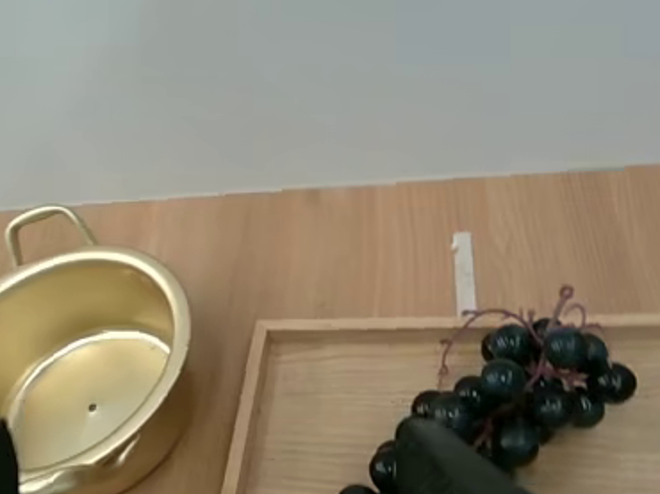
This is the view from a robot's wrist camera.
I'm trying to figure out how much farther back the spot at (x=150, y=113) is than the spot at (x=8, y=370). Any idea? 69 mm
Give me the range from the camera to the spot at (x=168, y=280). 402 mm
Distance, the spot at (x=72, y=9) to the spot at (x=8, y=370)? 240 mm
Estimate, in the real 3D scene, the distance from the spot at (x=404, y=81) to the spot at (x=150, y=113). 185 mm
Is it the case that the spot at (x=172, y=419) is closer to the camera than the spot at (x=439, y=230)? Yes
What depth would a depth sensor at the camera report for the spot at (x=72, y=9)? 443 mm
